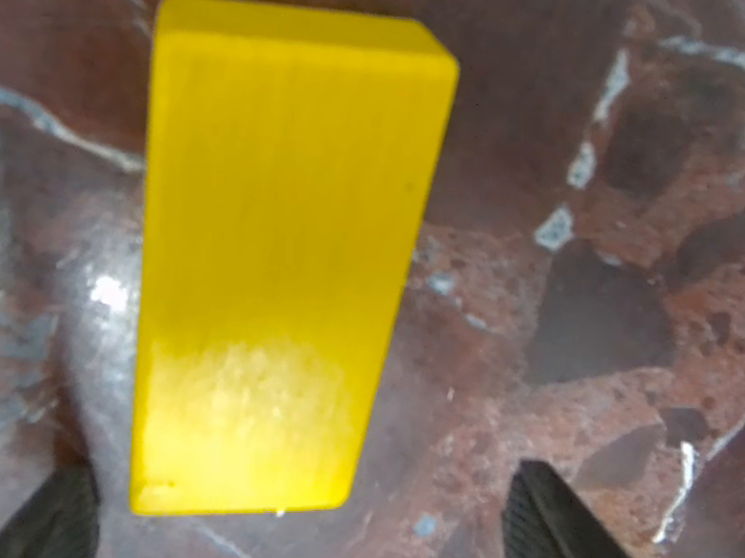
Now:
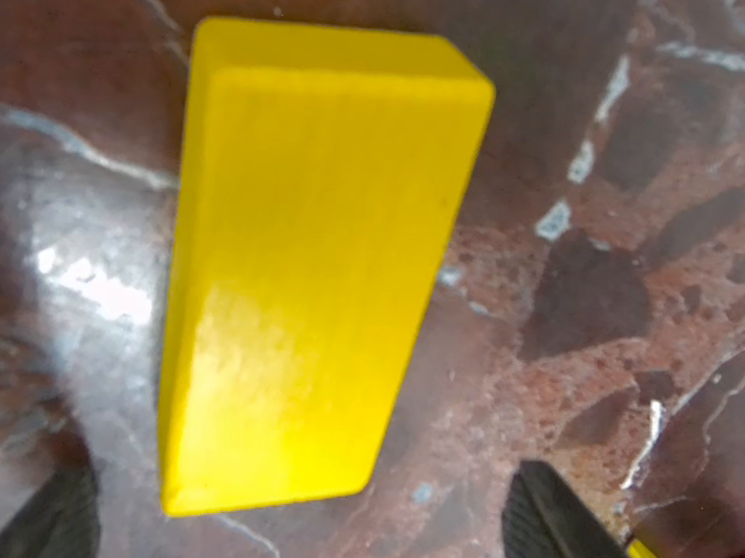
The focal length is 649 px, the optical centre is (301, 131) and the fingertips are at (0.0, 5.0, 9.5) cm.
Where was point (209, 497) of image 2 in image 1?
[175, 496]
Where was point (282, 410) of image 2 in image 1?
[247, 404]
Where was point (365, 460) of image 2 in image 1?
[344, 469]
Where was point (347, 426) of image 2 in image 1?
[320, 429]
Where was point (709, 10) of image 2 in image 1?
[716, 2]
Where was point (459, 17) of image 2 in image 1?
[437, 3]
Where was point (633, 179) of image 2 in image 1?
[641, 187]
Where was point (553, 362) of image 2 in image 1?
[564, 389]
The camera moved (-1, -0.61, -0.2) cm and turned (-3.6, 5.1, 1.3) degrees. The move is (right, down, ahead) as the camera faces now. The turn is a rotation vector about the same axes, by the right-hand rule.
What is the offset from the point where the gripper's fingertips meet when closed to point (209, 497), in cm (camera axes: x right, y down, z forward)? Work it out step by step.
Match in image 1: (175, 496)
Lens distortion: small
Without the rotation = (175, 496) rotated by (3.6, -5.1, -1.3) degrees = (127, 454)
Disparity in x = 127 − 209 = -82 px
Pixels from centre = 127 − 301 = -174 px
Depth = (focal length × move right − pixels from centre × move ahead) / disparity = (649 × (-1) − (-174) × (-0.2)) / (-82) = (-649 − 34.8) / (-82) = -683.8 / (-82) = 8.3 cm
Right of the camera ≈ -1.2 cm
Down from the camera ≈ 4.4 cm
From the fingertips = (right, down, depth) − fingertips = (-1.2, 4.4, 8.3) − (0.0, 5.0, 9.5) = (-1.2, -0.6, -1.2) cm
Between the fingers? maybe
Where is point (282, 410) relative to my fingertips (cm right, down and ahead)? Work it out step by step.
Match in image 1: (247, 404)
Lens distortion: small
Without the rotation = (247, 404) rotated by (3.6, -5.1, -1.3) degrees = (196, 362)
Disparity in x = 196 − 282 = -86 px
Pixels from centre = 196 − 301 = -105 px
Depth = (focal length × move right − pixels from centre × move ahead) / disparity = (649 × (-1) − (-105) × (-0.2)) / (-86) = (-649 − 21) / (-86) = -670 / (-86) = 7.8 cm
Right of the camera ≈ -0.2 cm
Down from the camera ≈ 3.1 cm
From the fingertips = (right, down, depth) − fingertips = (-0.2, 3.1, 7.8) − (0.0, 5.0, 9.5) = (-0.2, -1.9, -1.7) cm
Between the fingers? no
